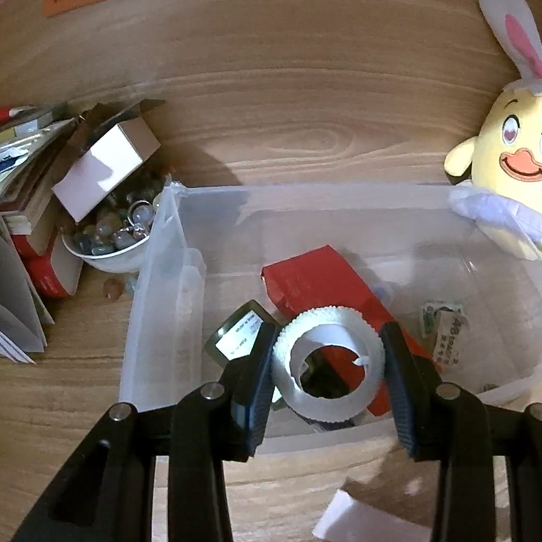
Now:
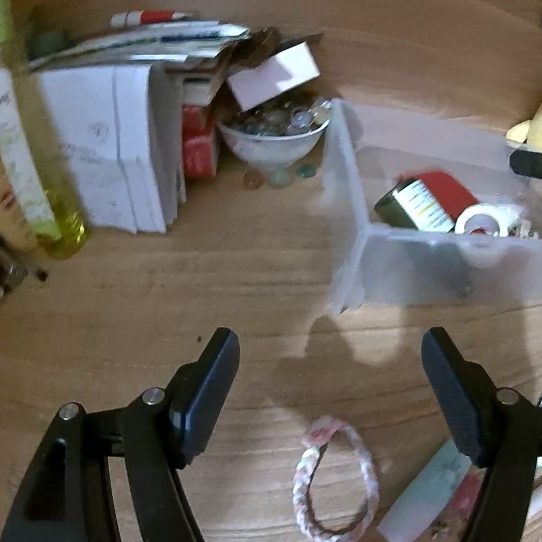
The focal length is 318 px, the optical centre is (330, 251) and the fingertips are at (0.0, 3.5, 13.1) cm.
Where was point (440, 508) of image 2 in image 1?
out of view
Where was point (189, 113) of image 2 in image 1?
[20, 242]
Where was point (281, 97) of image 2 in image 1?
[118, 191]
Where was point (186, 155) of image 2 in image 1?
[37, 280]
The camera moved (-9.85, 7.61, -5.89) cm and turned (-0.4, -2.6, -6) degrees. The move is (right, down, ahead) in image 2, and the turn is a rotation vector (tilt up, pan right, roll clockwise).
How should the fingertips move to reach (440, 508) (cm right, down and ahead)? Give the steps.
Same point in image 1: out of view, so can't triangulate
Depth: about 11.6 cm
Right of the camera: about 5.6 cm
Down from the camera: about 13.2 cm
From the fingertips = (right, down, depth) - fingertips = (5.6, 13.2, 11.6) - (0.0, 3.5, 13.1) = (5.6, 9.7, -1.5) cm
Between the fingers? no
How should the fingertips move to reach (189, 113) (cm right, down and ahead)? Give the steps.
Same point in image 1: (20, 242)
Lens distortion: too large to triangulate
Depth: about 20.9 cm
Right of the camera: about -10.8 cm
Down from the camera: about -10.5 cm
From the fingertips = (right, down, depth) - fingertips = (-10.8, -10.5, 20.9) - (0.0, 3.5, 13.1) = (-10.8, -14.0, 7.8) cm
Between the fingers? no
